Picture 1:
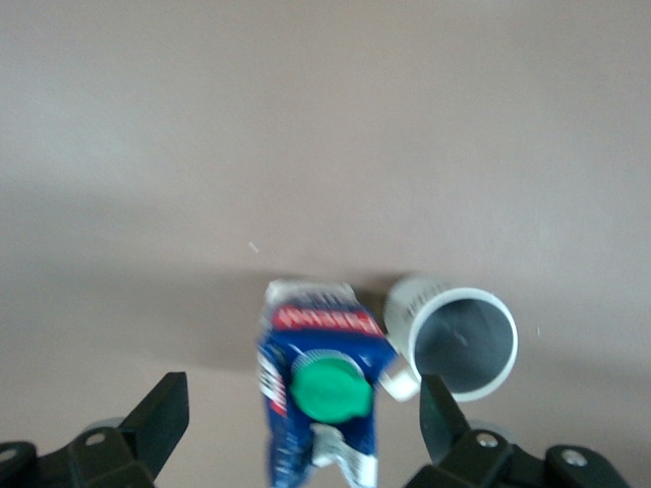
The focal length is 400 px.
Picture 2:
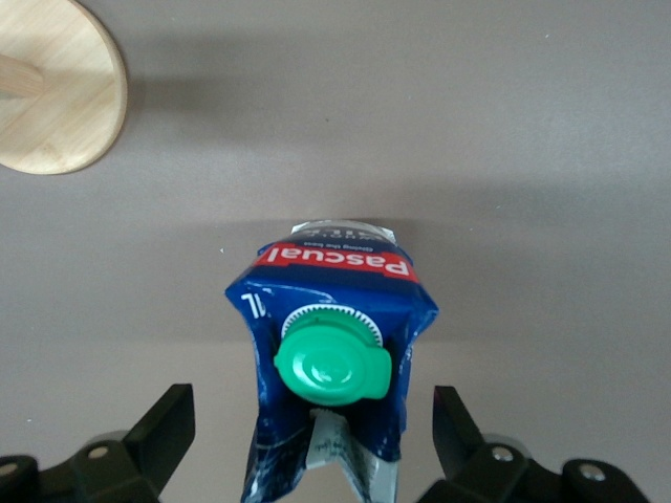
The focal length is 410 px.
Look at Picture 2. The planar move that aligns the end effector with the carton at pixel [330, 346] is one centimetre to the right and four centimetres up.
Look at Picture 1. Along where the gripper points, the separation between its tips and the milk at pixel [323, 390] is five centimetres.
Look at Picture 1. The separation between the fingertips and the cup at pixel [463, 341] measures twenty-two centimetres.
